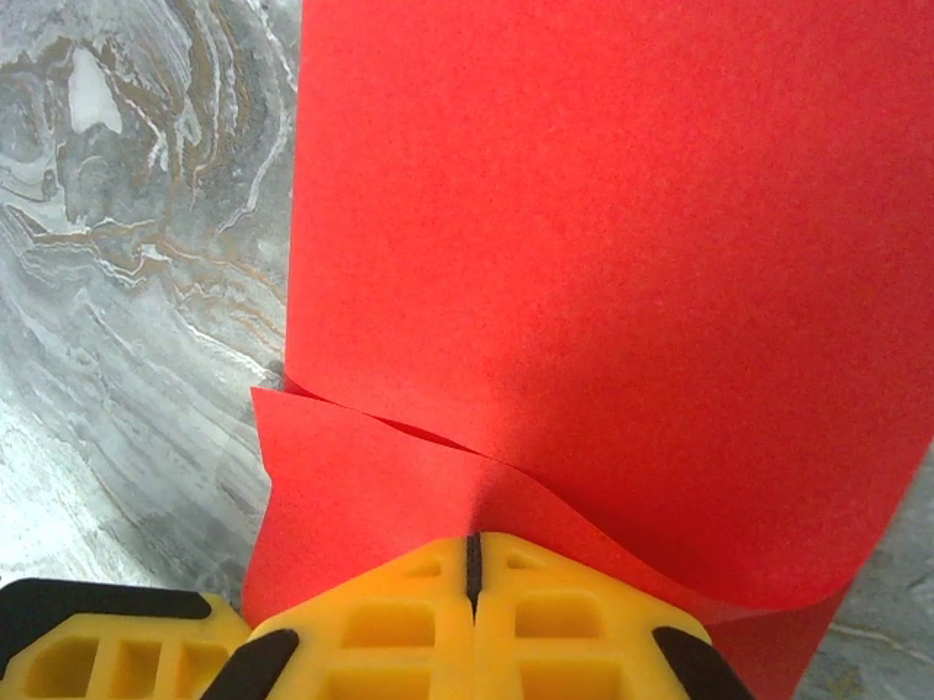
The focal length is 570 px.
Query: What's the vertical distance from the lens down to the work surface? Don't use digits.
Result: Seven centimetres.
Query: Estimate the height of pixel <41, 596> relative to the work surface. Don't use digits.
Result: Four centimetres.
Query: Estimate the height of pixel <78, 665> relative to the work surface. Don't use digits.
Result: Four centimetres.
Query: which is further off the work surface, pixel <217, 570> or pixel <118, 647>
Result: Pixel <118, 647>.
